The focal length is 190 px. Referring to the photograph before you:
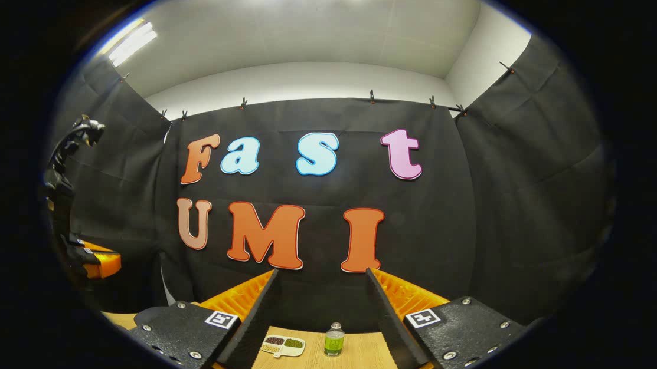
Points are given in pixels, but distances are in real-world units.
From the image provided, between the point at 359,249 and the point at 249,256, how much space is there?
46.7 cm

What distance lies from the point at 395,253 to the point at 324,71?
8.059ft

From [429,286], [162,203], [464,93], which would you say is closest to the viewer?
[429,286]

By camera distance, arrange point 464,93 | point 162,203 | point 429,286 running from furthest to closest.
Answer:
point 464,93
point 162,203
point 429,286

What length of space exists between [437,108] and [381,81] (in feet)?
4.685

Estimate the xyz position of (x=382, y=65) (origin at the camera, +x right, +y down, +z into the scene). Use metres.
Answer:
(0.824, -2.013, 2.204)

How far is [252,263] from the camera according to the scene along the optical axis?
706mm

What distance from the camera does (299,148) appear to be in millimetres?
862

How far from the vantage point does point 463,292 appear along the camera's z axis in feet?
1.872

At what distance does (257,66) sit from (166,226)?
8.531 feet

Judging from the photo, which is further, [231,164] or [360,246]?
[231,164]

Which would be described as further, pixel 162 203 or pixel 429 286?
pixel 162 203

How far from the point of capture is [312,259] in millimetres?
703

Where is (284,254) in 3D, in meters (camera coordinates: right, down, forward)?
(-0.178, 0.323, 0.709)

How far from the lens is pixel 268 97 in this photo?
188.4 cm

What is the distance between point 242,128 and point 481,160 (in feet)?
4.358

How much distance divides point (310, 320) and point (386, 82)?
273.4 centimetres

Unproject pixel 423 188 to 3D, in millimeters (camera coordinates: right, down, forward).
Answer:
(432, 22, 786)

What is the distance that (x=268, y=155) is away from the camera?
0.849 metres

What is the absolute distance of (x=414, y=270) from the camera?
659 millimetres

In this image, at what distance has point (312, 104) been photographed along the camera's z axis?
0.977 metres

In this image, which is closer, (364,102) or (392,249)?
(392,249)

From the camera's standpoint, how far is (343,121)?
0.929 meters
